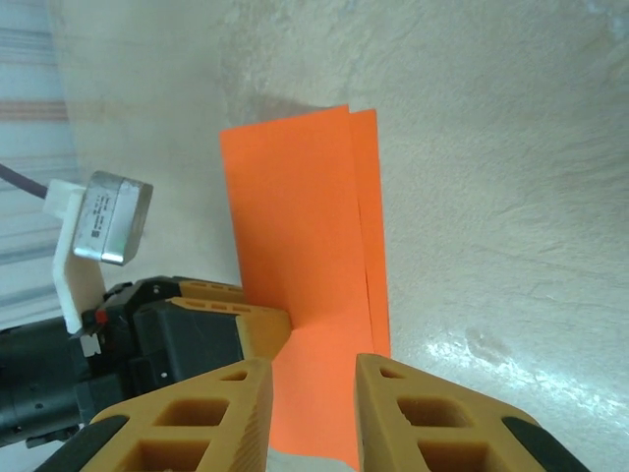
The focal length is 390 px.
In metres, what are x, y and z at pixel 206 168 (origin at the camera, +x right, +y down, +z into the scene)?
(-0.077, -0.048, 0.283)

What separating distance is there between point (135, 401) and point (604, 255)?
12.5 centimetres

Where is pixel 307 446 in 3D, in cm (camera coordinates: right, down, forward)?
(-0.3, 13.1, 23.6)

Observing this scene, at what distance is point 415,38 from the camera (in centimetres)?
14.0

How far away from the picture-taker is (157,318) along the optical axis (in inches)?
7.09

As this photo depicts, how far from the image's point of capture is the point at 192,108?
28.1 cm

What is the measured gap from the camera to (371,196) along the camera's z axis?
0.170 m

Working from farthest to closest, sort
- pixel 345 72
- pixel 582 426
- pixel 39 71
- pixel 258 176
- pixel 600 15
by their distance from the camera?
1. pixel 39 71
2. pixel 258 176
3. pixel 345 72
4. pixel 582 426
5. pixel 600 15

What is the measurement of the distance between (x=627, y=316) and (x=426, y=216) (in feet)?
0.227

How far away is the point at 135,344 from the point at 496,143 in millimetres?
177

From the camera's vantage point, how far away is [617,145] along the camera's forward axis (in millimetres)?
103

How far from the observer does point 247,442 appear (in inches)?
2.57

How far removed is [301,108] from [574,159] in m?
0.123

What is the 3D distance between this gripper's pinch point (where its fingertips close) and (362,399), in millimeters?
15

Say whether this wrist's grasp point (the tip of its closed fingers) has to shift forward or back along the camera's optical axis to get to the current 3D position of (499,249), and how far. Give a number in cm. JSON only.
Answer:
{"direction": "forward", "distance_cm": 3.9}

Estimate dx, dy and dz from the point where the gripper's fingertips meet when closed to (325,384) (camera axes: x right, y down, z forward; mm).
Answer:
(7, 51, 122)

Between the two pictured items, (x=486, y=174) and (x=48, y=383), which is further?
(x=48, y=383)

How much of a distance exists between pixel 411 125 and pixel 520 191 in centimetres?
4.7

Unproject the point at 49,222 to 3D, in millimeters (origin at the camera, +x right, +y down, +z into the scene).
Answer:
(-431, -18, 630)

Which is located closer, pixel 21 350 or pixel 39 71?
pixel 21 350

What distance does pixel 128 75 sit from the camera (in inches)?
14.45

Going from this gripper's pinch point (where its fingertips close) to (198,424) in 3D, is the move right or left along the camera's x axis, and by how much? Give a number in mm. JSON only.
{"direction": "left", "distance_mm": 23}

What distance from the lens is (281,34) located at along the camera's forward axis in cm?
19.3

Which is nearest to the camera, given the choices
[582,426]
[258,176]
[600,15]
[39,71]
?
[600,15]

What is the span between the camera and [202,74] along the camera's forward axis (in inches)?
10.24

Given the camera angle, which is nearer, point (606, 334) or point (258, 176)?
point (606, 334)

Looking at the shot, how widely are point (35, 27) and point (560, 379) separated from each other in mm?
770
